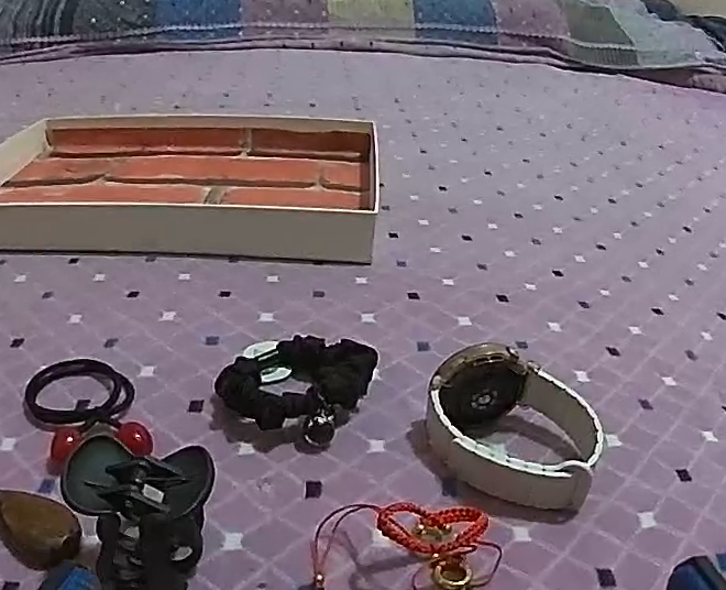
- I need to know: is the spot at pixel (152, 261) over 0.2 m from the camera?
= Yes.
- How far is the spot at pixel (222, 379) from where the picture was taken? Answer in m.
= 0.296
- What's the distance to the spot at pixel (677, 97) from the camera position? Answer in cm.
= 119.1
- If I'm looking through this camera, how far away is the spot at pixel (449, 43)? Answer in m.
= 1.256
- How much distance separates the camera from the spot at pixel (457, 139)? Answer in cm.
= 72.2
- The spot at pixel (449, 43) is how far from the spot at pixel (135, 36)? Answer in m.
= 0.596
